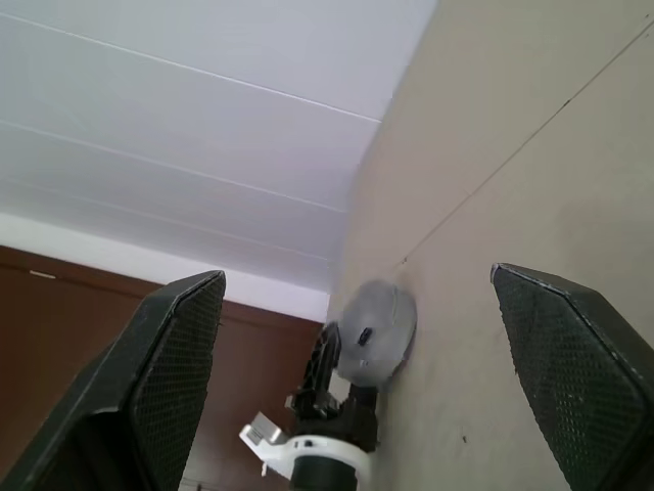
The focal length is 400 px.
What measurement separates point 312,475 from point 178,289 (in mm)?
255

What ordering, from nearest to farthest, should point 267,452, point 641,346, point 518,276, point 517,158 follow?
point 641,346, point 518,276, point 517,158, point 267,452

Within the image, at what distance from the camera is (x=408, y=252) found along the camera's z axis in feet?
1.349

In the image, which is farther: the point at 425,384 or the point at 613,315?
the point at 425,384

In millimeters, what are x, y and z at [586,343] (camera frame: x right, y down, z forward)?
(44, 16, 67)

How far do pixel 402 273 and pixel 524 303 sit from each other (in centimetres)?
33.7

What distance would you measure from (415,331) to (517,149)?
0.556 feet

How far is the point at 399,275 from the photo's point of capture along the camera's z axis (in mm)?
428

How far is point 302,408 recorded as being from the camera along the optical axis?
30.5 centimetres

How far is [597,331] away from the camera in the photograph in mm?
66

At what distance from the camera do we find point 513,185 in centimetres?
23.4

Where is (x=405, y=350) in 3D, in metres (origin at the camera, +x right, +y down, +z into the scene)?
(0.067, 0.087, 0.329)

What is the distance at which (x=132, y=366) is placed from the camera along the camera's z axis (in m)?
0.060

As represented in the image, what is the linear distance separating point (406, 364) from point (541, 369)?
0.923 feet

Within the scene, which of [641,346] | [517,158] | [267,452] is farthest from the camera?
[267,452]

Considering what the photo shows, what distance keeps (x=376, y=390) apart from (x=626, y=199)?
251mm

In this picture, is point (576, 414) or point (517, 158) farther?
point (517, 158)

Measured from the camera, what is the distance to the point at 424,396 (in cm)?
29.2

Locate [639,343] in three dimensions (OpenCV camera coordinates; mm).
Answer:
(50, 16, 63)

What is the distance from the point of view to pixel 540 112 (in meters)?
0.223

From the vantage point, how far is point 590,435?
2.56 inches

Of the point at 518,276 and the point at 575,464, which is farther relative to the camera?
the point at 518,276

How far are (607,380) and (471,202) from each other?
239mm
